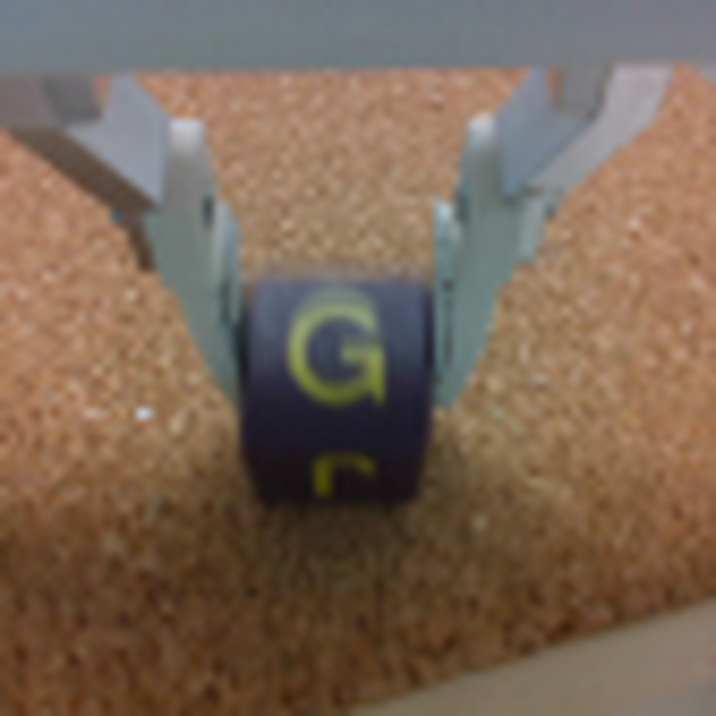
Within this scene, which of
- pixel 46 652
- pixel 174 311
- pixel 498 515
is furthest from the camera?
pixel 174 311

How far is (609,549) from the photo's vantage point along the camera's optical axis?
0.604 feet

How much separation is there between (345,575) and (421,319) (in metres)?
0.053

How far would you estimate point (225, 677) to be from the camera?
0.526 feet

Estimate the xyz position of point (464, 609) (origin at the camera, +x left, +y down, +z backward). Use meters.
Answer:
(-0.019, 0.048, -0.172)

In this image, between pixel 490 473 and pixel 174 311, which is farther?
pixel 174 311

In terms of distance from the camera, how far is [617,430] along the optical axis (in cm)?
20.8

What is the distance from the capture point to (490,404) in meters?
0.212

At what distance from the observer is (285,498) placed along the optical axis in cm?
18.1

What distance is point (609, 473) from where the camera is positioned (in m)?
0.199

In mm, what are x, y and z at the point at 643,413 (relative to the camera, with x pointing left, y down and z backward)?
(-65, 13, -212)

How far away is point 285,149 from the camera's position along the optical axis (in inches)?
11.37

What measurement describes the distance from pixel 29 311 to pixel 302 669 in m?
0.119

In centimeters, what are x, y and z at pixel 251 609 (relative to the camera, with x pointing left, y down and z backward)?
(2.2, 4.7, -17.0)

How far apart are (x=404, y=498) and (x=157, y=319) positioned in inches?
3.32

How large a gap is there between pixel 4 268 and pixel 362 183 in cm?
10.6

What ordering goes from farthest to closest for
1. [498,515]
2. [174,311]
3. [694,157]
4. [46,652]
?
[694,157], [174,311], [498,515], [46,652]

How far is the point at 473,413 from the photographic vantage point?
21.0 centimetres

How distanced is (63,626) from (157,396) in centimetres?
5.9

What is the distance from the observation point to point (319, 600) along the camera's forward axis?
172mm

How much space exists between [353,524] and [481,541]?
26 mm

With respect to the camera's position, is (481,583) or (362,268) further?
(362,268)

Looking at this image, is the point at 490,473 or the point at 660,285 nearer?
the point at 490,473
